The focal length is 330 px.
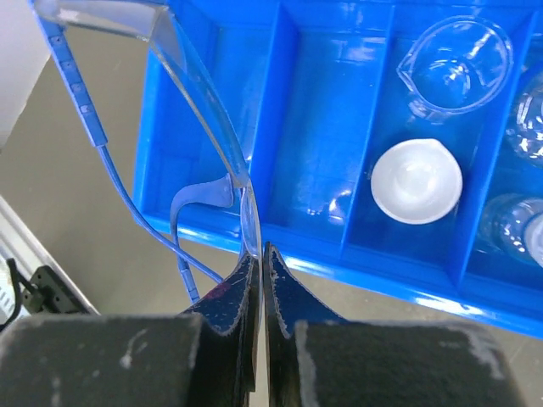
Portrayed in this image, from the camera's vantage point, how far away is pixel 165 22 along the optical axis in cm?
10.6

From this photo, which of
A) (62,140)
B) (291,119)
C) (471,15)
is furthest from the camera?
(62,140)

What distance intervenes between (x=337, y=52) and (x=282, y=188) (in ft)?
0.424

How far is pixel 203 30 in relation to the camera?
0.994ft

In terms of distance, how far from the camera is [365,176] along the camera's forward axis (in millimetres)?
289

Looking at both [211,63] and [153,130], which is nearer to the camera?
[153,130]

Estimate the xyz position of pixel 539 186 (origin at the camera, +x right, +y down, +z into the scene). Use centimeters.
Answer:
(20.2, -1.5, 24.7)

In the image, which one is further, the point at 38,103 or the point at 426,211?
the point at 38,103

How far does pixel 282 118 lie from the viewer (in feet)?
1.003

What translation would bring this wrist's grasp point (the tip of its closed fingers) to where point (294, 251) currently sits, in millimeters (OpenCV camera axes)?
(21, 14, 102)

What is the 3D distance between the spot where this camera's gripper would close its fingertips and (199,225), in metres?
0.136

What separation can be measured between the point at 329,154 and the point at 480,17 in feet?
0.465

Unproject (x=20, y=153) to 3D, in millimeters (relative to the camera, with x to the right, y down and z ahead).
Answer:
(-330, -70, 433)

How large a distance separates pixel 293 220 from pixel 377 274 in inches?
4.25

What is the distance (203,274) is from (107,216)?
0.465 feet

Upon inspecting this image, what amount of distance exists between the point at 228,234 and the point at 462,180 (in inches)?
7.70

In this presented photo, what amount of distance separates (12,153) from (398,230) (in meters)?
0.489

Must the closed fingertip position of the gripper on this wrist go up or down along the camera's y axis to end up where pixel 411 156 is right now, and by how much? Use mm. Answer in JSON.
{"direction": "up", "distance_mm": 59}

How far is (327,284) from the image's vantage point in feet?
1.036

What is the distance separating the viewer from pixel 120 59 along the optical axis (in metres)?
0.368

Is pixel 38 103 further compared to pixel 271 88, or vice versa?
pixel 38 103

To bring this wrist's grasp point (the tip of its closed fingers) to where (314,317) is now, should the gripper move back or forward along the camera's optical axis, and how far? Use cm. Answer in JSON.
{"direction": "back", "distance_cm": 7.5}

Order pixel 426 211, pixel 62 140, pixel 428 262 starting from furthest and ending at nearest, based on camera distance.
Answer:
pixel 62 140
pixel 428 262
pixel 426 211

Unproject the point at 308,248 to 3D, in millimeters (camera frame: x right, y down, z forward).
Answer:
(30, 33, 267)

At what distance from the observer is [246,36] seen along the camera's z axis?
1.019 ft

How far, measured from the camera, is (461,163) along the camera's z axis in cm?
26.6

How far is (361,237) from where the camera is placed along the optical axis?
0.295 m
